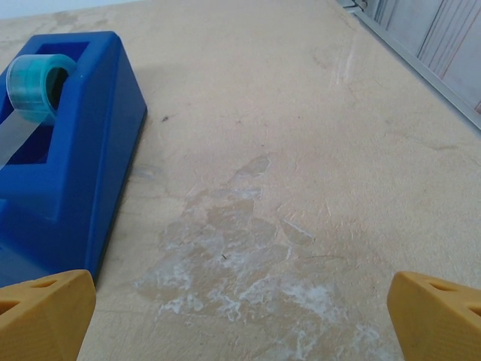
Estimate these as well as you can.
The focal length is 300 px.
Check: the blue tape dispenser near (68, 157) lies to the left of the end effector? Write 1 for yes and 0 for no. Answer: 1
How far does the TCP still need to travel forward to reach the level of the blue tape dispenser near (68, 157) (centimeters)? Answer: 6.0 cm
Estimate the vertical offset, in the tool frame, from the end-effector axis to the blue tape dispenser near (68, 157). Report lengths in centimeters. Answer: Up by 1.8 cm
